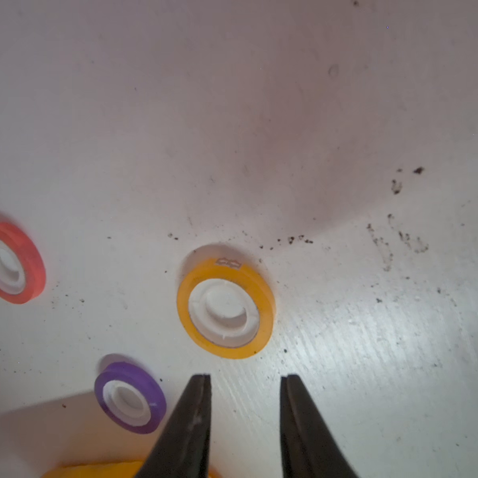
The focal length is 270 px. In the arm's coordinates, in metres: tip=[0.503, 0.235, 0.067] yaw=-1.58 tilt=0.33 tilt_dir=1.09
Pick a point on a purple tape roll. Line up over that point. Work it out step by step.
Purple tape roll: pixel (129, 394)
Going straight down, the gripper lands at: (282, 311)
Gap right in the picture ≈ -0.112 m
Gap up in the picture ≈ -0.087 m
Picture right, in the arm's axes = (cos(yaw), sin(yaw)) = (cos(-1.58), sin(-1.58)) = (-0.009, -1.000)
Picture up, in the arm's axes = (-sin(yaw), cos(yaw)) = (1.000, -0.009)
Move = gap right × picture right + gap up × picture up = -0.112 × (-0.009, -1.000) + (-0.087) × (1.000, -0.009) = (-0.086, 0.113) m
New position = tip + move = (0.503, 0.235) + (-0.086, 0.113) = (0.417, 0.348) m
Distance to move = √((-0.086)² + 0.113²) = 0.142 m
Already lined up (within 0.02 m)? 0.142 ≥ 0.02, so no
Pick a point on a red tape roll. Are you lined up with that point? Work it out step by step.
Red tape roll: pixel (4, 253)
Going straight down, the gripper lands at: (282, 311)
Gap right in the picture ≈ -0.198 m
Gap up in the picture ≈ 0.009 m
Picture right, in the arm's axes = (cos(yaw), sin(yaw)) = (cos(-1.58), sin(-1.58)) = (-0.009, -1.000)
Picture up, in the arm's axes = (-sin(yaw), cos(yaw)) = (1.000, -0.009)
Move = gap right × picture right + gap up × picture up = -0.198 × (-0.009, -1.000) + 0.009 × (1.000, -0.009) = (0.011, 0.198) m
New position = tip + move = (0.503, 0.235) + (0.011, 0.198) = (0.514, 0.433) m
Distance to move = √(0.011² + 0.198²) = 0.198 m
Lined up (within 0.02 m)? 0.198 ≥ 0.02, so no
